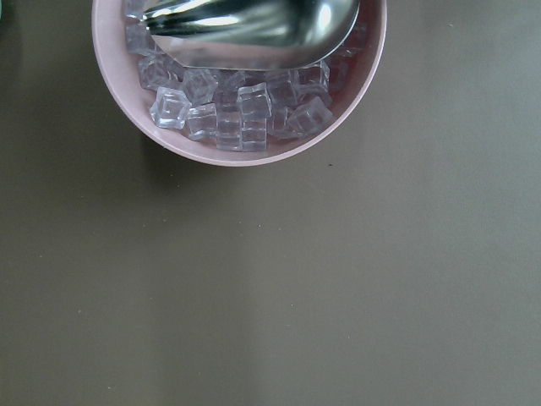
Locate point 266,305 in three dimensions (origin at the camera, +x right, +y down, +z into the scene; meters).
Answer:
(-0.005, 0.096, 0.360)

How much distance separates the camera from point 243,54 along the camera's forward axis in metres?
0.273

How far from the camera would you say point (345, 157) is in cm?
35.5

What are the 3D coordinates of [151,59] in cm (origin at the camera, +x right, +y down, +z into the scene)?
(-9.3, -11.0, 30.2)

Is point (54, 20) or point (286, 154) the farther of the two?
point (54, 20)

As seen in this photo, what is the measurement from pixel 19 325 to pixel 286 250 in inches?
10.41

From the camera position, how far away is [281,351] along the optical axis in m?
0.361

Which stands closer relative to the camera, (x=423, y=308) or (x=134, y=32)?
(x=134, y=32)

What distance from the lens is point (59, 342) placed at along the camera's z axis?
1.212 feet

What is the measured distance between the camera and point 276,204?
1.176 feet

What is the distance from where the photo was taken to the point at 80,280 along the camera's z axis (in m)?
0.368

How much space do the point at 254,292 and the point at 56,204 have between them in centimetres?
20.4

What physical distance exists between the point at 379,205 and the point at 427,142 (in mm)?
71

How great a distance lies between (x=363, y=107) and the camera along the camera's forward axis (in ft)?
1.159

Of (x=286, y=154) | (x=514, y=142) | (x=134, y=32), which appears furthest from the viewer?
(x=514, y=142)

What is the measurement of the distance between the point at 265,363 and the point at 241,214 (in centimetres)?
13.9

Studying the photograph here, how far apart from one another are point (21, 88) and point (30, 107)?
0.021 meters

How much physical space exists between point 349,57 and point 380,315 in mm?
225

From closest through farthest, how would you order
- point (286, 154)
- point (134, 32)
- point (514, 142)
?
1. point (286, 154)
2. point (134, 32)
3. point (514, 142)

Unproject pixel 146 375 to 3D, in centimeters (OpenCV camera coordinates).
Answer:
(-11.7, 16.3, 36.7)

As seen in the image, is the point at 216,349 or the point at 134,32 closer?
the point at 134,32

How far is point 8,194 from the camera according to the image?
369 mm

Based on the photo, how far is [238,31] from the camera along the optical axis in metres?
0.264
